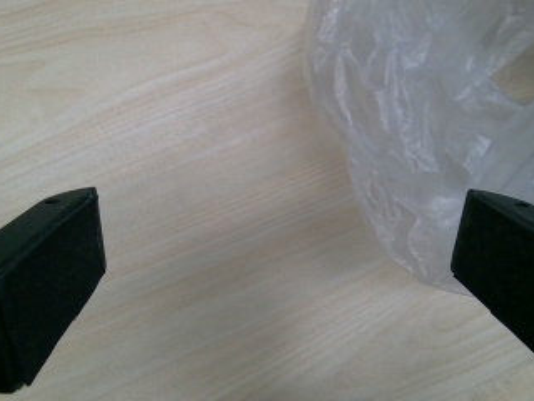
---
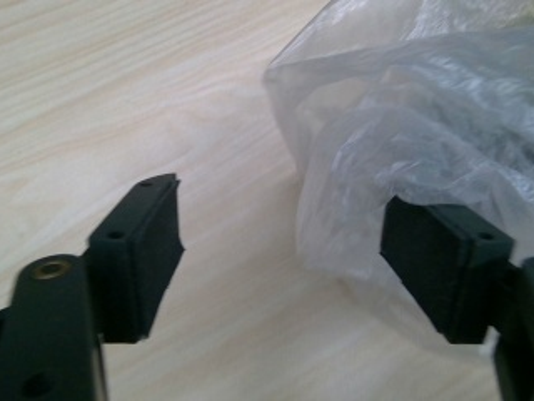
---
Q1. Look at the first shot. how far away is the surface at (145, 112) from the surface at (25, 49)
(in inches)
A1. 2.6

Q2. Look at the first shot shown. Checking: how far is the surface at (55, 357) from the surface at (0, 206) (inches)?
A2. 2.8

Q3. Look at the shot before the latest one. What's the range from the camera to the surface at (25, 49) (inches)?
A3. 6.6

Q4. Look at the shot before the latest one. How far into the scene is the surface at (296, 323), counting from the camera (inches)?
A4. 6.3

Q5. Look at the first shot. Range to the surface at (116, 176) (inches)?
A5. 6.4

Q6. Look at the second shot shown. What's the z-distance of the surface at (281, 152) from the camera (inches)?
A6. 7.6

